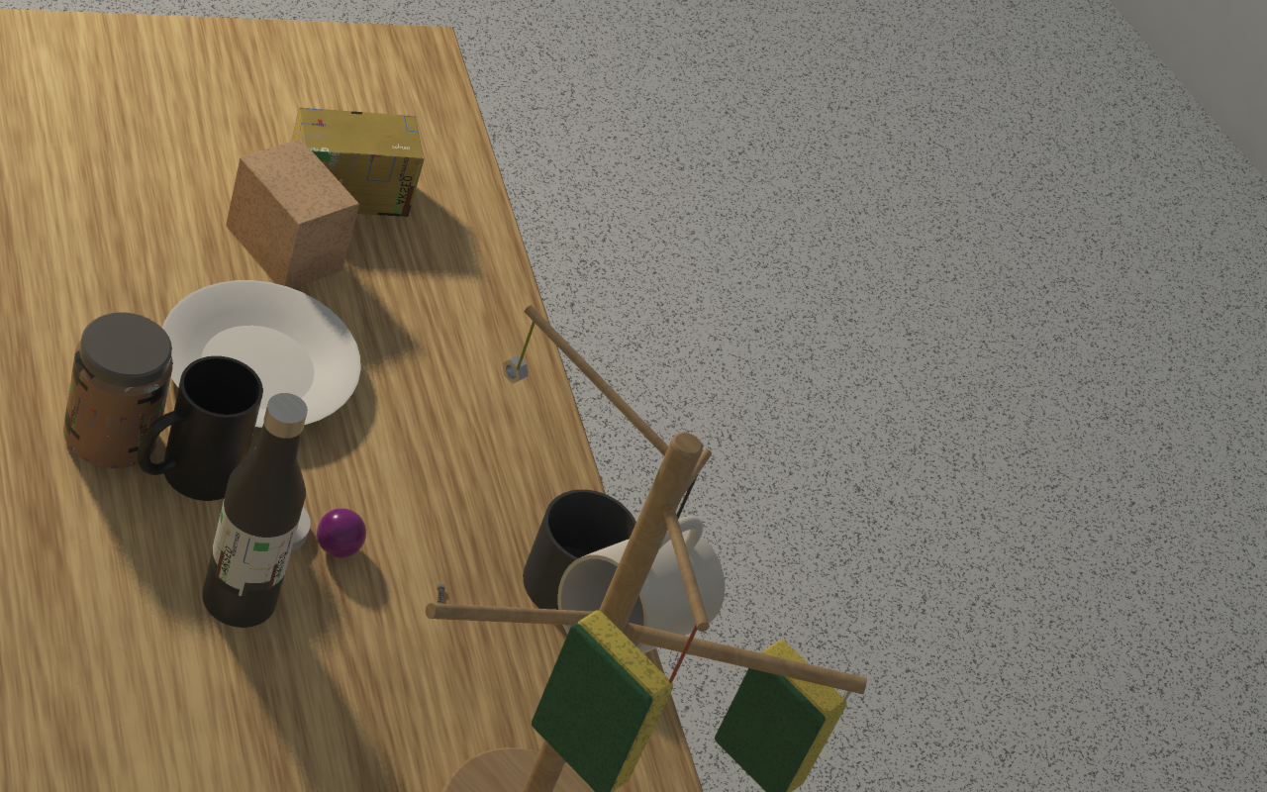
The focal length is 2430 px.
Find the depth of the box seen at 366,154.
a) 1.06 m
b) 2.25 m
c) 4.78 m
b)

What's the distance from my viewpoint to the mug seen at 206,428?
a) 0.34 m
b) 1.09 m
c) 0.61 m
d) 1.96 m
d)

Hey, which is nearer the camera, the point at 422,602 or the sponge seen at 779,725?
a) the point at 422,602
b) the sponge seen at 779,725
b)

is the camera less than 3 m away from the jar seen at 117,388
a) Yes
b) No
a)

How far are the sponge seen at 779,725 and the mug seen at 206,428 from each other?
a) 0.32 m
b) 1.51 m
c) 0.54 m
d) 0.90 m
c)

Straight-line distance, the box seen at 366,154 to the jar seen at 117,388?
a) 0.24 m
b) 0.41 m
b)

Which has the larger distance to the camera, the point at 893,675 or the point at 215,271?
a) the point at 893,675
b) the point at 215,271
a)

